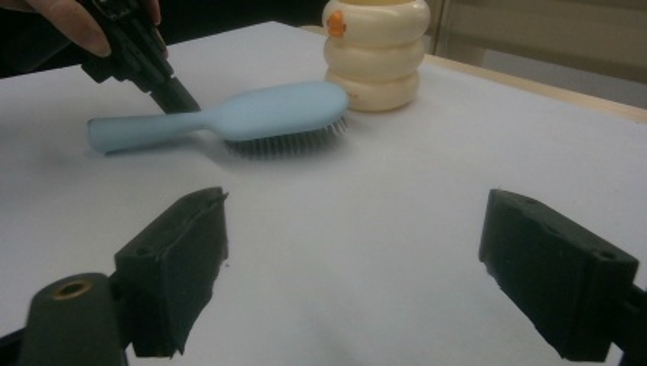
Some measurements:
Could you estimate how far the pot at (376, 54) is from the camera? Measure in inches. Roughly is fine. 12
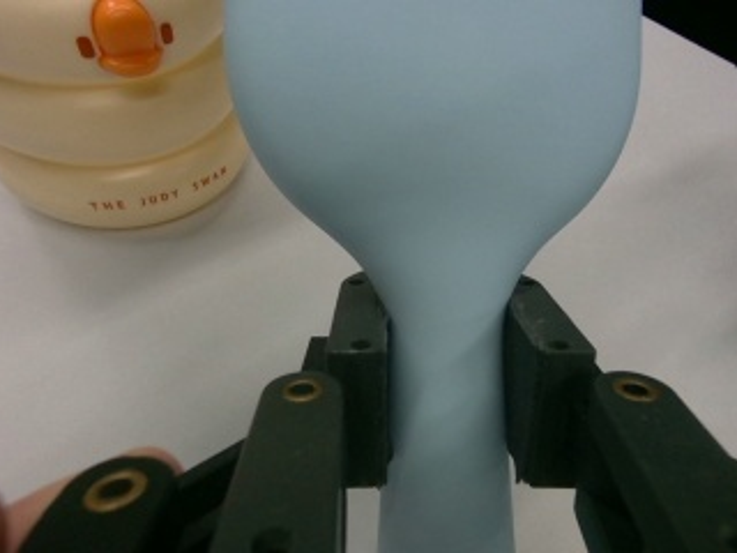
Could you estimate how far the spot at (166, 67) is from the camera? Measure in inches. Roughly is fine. 6
